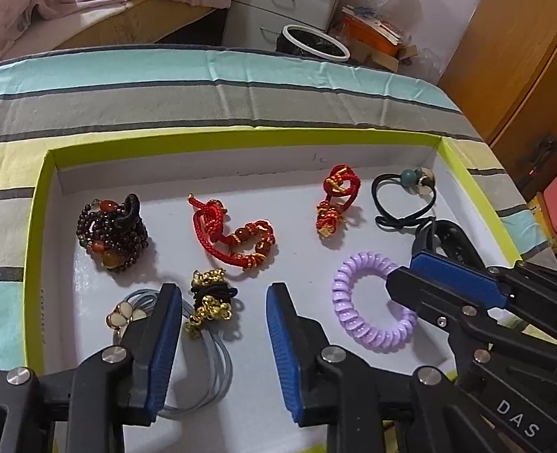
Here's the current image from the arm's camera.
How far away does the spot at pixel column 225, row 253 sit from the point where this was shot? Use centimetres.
15.8 cm
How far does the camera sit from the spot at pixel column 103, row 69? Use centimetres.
21.4 cm
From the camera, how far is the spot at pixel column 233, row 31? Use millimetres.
1124 mm
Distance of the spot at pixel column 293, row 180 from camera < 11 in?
yes
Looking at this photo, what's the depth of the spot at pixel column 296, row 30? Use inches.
39.6 in
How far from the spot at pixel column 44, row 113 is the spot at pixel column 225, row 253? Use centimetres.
16.6 cm
